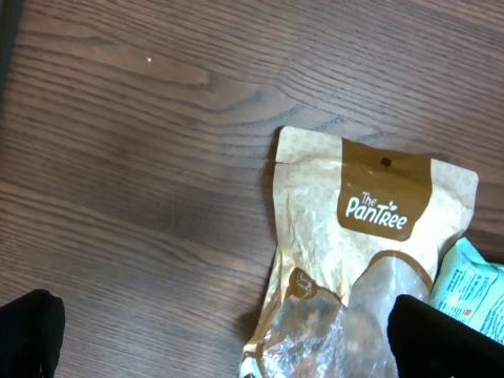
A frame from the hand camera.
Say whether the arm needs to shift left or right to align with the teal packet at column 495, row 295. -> Right
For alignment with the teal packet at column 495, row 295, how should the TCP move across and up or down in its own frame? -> Right: 19.4 cm, down: 10.0 cm
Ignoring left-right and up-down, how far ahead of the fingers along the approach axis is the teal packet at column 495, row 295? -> Approx. 11.2 cm
